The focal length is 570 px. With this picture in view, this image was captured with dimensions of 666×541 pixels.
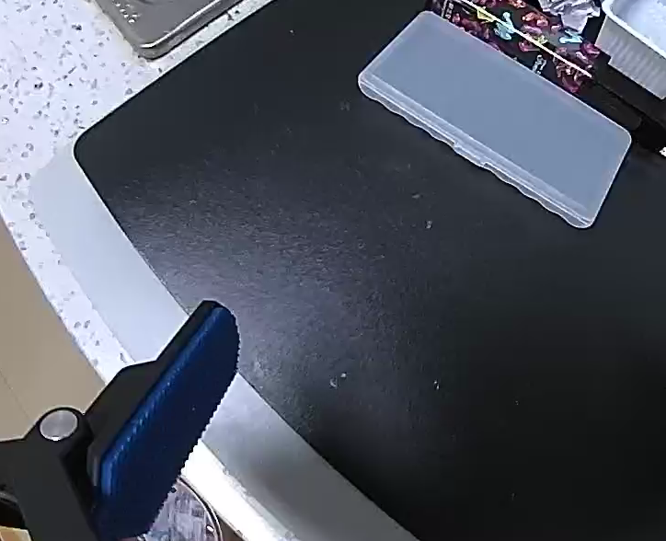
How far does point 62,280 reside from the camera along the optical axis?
20.5 centimetres

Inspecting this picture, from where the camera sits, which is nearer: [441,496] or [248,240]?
[441,496]

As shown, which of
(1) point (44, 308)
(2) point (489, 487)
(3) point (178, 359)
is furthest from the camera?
(1) point (44, 308)

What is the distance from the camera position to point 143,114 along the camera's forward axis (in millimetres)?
221

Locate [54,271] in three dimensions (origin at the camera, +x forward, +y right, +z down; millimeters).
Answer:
(206, -111, 6)

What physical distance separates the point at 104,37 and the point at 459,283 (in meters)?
0.19

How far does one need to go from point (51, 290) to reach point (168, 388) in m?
0.14

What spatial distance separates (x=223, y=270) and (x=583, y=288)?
0.432 feet

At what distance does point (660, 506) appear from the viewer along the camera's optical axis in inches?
6.76

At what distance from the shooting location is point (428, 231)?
204 millimetres

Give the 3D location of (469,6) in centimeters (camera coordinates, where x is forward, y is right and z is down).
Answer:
(20.9, 5.4, -10.8)

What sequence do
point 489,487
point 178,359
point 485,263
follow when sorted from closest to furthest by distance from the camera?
point 178,359, point 489,487, point 485,263

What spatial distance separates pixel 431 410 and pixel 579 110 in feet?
0.43

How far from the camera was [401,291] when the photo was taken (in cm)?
19.8

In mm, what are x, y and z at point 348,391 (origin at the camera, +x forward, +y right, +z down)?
(190, 4, 41)

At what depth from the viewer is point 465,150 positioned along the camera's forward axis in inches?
8.03

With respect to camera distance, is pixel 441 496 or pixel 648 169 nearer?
pixel 441 496

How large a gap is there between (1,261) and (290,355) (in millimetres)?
1134

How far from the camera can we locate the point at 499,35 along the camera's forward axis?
21.0cm

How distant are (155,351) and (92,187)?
70 mm

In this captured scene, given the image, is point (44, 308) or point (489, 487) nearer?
point (489, 487)

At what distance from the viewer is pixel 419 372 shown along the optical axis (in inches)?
7.50

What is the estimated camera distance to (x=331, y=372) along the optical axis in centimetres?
19.2
